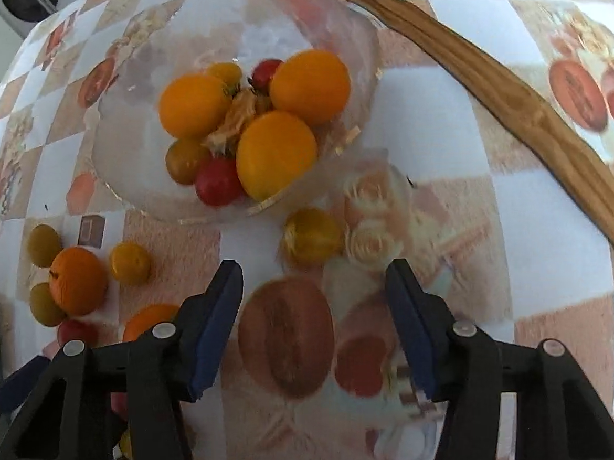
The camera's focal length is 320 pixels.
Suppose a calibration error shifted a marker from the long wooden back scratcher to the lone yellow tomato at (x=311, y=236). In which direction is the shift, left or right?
Left.
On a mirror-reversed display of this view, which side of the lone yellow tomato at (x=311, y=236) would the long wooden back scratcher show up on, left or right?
Left.
